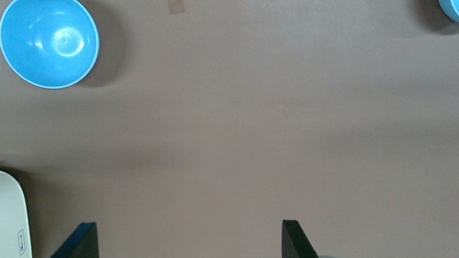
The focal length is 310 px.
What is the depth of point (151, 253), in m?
0.56
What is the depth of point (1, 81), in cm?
48.8
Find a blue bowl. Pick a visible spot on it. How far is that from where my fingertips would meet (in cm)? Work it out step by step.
Where the fingertips would meet: pixel (191, 227), depth ≈ 16.4 cm
Blue bowl: pixel (48, 32), depth ≈ 46.9 cm
Forward = object depth - fingertip depth = 46.9 - 16.4 = 30.5 cm
Right of the fingertips ≈ -23.5 cm
Down from the fingertips ≈ -17.8 cm
Distance = √(forward² + right² + down²) = √(30.5² + (-23.5)² + (-17.8)²) = 42.4 cm
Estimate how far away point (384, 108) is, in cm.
52.4
